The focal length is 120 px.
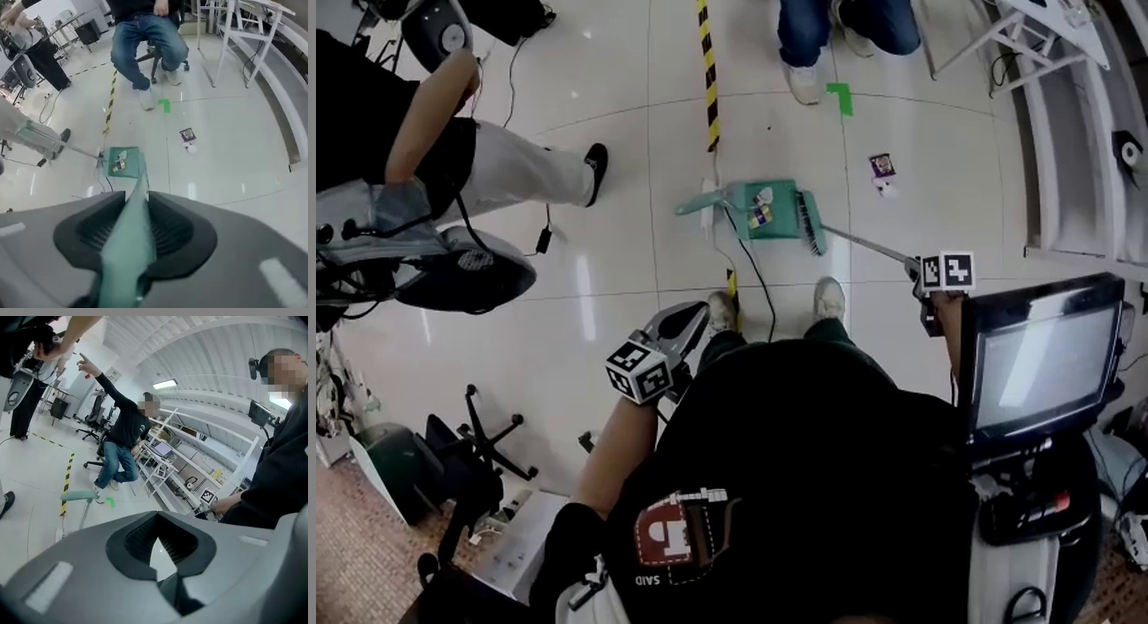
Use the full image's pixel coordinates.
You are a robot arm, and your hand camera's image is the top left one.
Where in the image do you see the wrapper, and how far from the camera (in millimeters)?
[187, 135], 833 millimeters

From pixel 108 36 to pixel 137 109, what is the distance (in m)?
2.459

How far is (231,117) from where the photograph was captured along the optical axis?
0.823m

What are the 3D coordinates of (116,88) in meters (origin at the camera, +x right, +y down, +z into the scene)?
(-0.400, -0.715, 1.109)

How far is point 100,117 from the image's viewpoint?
1028mm

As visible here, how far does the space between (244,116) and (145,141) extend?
0.816 metres

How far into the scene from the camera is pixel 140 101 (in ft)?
3.284

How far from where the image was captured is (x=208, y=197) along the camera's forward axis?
0.721m

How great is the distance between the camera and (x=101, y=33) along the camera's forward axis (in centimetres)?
185.8

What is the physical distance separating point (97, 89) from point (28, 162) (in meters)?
1.360

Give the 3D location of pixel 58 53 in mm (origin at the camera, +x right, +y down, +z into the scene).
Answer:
(-2495, -2636, 1784)

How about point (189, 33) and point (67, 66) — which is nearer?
point (189, 33)

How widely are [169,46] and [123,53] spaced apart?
0.278 m

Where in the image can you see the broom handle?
(129, 243)

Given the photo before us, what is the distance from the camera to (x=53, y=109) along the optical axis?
1.240 m

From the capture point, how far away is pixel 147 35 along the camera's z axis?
533mm

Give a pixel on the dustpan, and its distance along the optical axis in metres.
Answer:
(124, 160), 0.860 metres

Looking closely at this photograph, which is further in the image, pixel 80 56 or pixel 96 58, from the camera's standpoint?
pixel 80 56

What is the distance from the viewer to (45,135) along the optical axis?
0.340 m

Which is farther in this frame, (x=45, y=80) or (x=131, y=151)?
(x=45, y=80)
